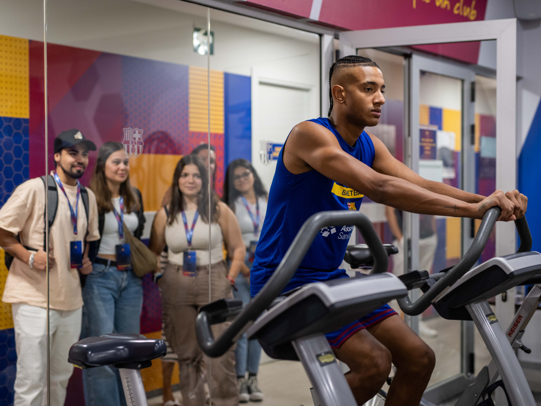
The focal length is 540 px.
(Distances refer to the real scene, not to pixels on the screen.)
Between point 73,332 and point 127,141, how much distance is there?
3.42ft

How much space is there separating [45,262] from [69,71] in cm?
96

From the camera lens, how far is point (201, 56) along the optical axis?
3288 mm

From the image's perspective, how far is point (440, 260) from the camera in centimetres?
389

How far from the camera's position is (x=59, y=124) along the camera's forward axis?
2.66m

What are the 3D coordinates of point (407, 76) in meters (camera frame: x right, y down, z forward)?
(0.95, -0.88, 3.79)

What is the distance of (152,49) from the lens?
121 inches

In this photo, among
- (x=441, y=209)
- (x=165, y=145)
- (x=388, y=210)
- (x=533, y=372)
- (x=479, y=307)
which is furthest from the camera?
(x=533, y=372)

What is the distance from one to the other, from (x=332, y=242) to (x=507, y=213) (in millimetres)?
547

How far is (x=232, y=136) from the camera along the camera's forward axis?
3563mm

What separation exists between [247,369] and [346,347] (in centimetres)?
232

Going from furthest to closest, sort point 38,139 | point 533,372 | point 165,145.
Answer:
point 533,372
point 165,145
point 38,139

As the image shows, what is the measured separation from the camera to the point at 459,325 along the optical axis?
13.0ft

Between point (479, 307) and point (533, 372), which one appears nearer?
point (479, 307)

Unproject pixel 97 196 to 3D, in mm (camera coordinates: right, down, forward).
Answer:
(-908, -32, 2830)

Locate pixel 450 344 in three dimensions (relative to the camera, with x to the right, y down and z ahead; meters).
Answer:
(1.31, 1.03, 3.98)

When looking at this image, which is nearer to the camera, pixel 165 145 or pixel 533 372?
pixel 165 145

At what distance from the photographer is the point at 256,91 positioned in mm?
3657

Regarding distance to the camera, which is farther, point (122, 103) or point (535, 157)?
point (535, 157)

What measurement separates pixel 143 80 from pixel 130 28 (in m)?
0.29

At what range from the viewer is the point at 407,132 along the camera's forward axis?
150 inches

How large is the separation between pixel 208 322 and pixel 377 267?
431 millimetres

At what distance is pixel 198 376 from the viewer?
10.8 ft
